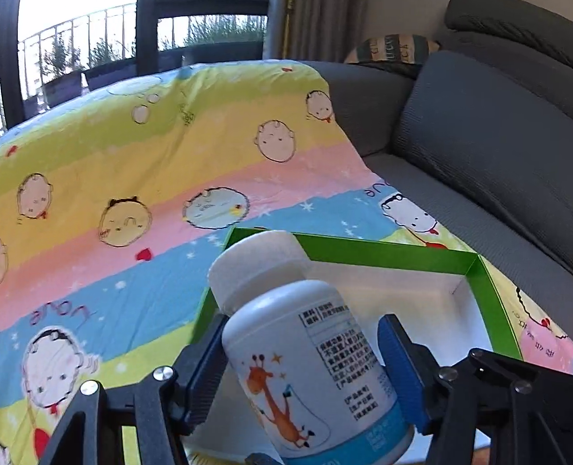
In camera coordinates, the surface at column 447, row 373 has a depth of 3 inches.
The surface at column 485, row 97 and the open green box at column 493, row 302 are 22 inches apart.
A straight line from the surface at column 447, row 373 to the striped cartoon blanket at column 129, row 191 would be 19 inches long.
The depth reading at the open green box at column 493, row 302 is 8 inches.
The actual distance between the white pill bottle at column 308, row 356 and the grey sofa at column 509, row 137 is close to 27 inches.
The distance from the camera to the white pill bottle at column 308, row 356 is 3 inches.
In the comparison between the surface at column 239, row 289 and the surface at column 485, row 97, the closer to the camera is the surface at column 239, row 289.
